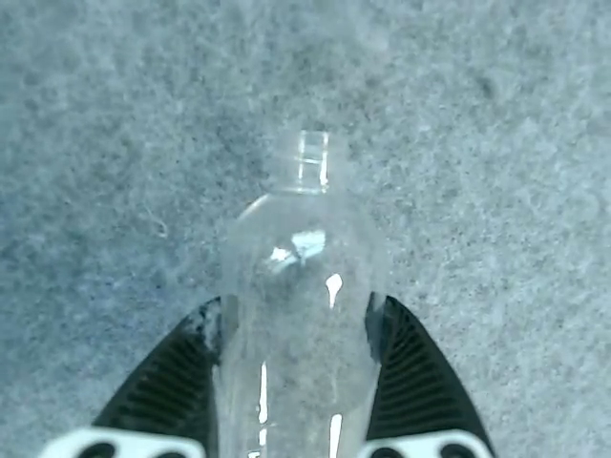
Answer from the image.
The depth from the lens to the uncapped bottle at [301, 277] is 5.3 in.
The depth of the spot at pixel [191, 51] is 5.4 in.
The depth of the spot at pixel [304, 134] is 5.7 in.
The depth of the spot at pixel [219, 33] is 5.4 in.
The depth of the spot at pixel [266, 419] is 5.3 in.
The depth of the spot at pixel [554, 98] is 6.3 in.
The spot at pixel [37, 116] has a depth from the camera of 5.1 in.
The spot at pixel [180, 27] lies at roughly 5.3 in from the camera.
